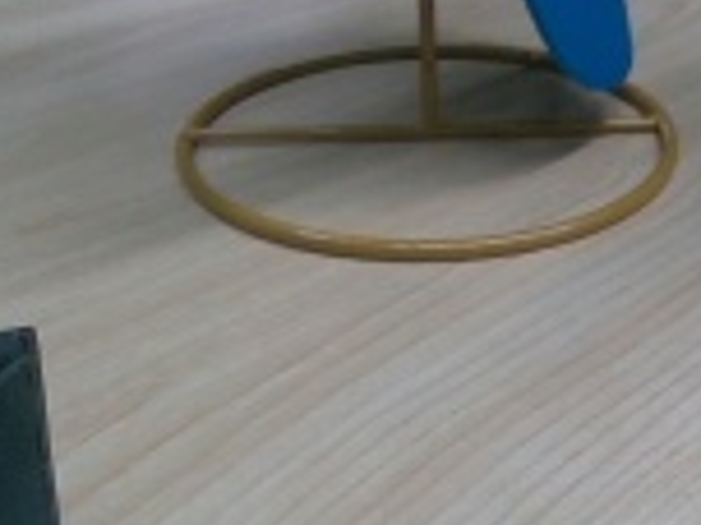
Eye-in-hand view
greater camera distance (the spot at (454, 518), the spot at (191, 274)) ... spot at (191, 274)
camera-to-spot at (684, 389) distance (meters) ... 0.207
nearer item, the spot at (269, 62) vs the spot at (99, 366) ... spot at (99, 366)
sensor-to-spot at (362, 71) distance (meters) ... 0.384
the spot at (99, 366) → the spot at (454, 518) length (meters) ... 0.093
distance from camera to the spot at (140, 412) (meters) ... 0.214
